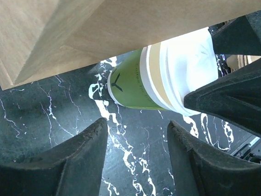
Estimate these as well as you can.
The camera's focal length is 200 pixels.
the cup @ (132, 87) distance to camera:
214 millimetres
camera range to the spot at (241, 164):
63 millimetres
the spot at (93, 174) depth from viewpoint:
102 millimetres
the spot at (113, 142) range from camera:
270 millimetres
distance from camera to the spot at (228, 125):
418 millimetres
the cup @ (132, 87) → the spot at (113, 142) length:
95 millimetres
more distant: the spot at (10, 93) or the spot at (260, 28):
The spot at (10, 93)
line length the spot at (120, 48) to the spot at (228, 125):
335 millimetres
